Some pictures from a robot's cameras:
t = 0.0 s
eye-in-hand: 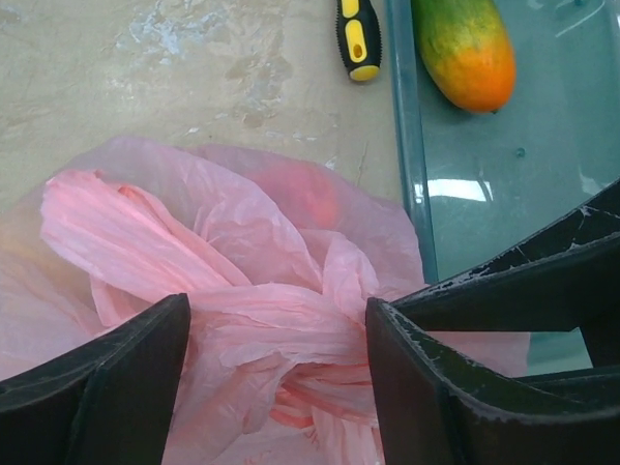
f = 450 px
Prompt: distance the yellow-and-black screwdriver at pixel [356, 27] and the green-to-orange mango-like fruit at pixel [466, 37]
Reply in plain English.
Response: Best guess: 7.4 cm.

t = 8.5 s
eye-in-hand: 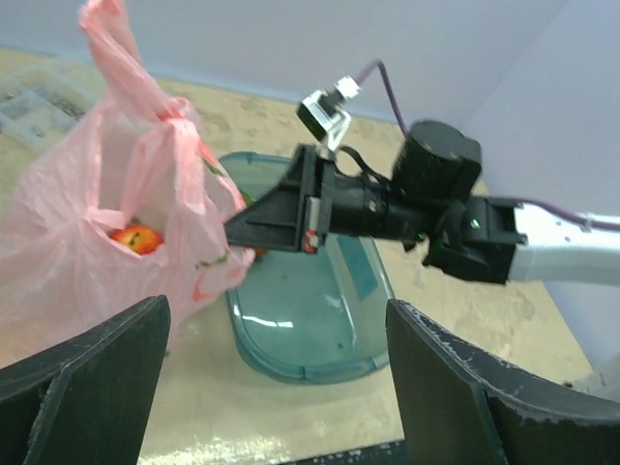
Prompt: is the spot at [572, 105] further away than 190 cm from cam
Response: No.

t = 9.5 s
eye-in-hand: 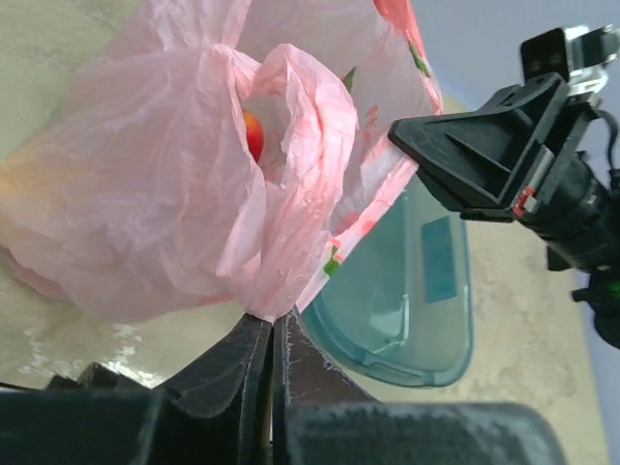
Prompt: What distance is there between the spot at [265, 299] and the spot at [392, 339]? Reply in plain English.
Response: Approximately 46.4 cm.

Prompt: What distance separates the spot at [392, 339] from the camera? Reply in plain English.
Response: About 57.5 cm.

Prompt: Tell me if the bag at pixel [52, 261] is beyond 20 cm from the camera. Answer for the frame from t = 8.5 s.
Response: Yes.

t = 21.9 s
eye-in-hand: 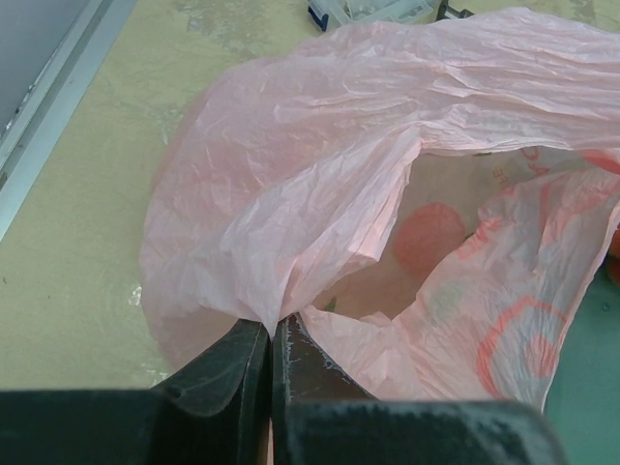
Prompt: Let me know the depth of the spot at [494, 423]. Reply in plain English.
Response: The depth is 3.3 cm.

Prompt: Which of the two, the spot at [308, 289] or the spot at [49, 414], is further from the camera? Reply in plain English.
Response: Probably the spot at [308, 289].

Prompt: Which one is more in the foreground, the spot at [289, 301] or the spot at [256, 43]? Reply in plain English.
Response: The spot at [289, 301].

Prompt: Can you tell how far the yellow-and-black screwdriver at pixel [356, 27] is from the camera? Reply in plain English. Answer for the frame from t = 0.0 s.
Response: The yellow-and-black screwdriver at pixel [356, 27] sits about 30.7 cm away.

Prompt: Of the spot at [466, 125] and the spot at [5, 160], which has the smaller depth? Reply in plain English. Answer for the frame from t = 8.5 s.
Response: The spot at [5, 160], it seems.

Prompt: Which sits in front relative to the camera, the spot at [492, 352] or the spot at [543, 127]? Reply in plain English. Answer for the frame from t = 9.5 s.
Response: The spot at [543, 127] is closer to the camera.

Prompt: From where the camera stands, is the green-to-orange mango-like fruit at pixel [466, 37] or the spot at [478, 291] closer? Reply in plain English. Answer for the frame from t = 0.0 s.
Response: The closer one is the spot at [478, 291].

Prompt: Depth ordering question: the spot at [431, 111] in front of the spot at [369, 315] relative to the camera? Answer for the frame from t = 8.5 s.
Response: No.

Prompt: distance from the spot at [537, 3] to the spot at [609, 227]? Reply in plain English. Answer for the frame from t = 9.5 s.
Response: ~63.4 cm

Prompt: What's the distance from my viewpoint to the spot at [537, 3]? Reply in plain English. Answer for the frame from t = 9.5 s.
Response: Approximately 77.2 cm.

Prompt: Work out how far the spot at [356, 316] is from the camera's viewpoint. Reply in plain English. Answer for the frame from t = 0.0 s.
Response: It's about 15.8 cm away.

